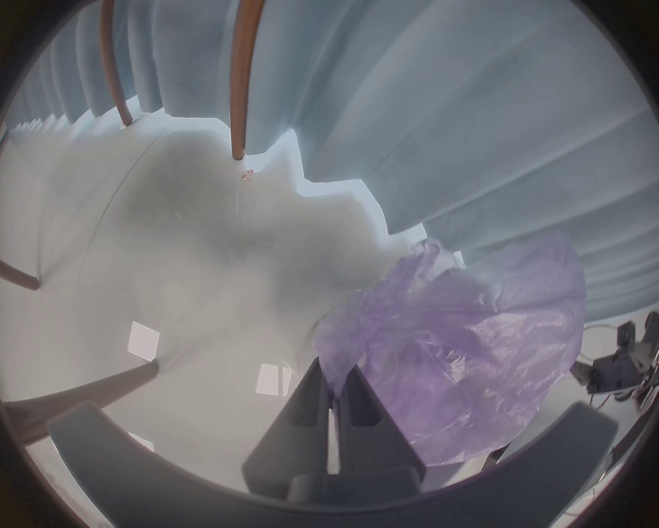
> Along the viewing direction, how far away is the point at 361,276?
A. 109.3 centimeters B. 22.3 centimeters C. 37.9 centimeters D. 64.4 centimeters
C
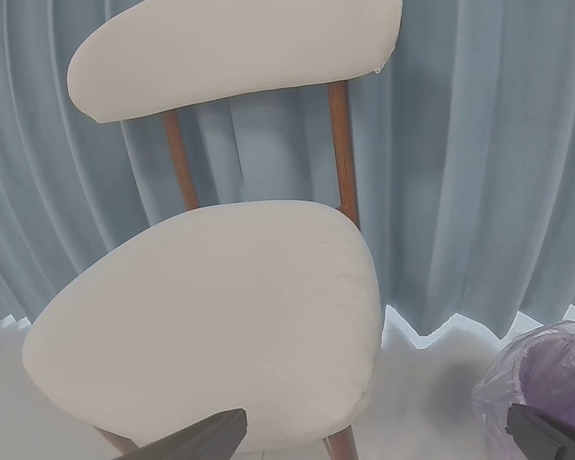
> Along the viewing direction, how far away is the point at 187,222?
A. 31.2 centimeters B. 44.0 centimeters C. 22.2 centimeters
B
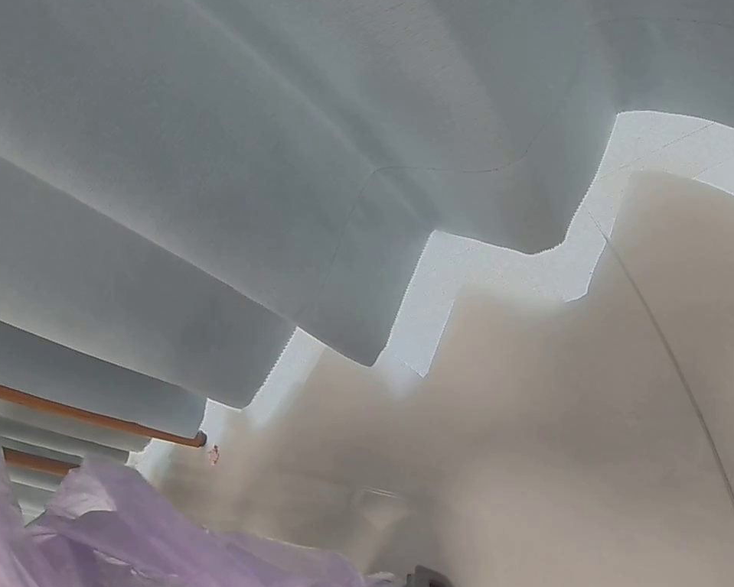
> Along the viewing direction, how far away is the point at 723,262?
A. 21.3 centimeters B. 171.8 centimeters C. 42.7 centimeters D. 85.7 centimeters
A
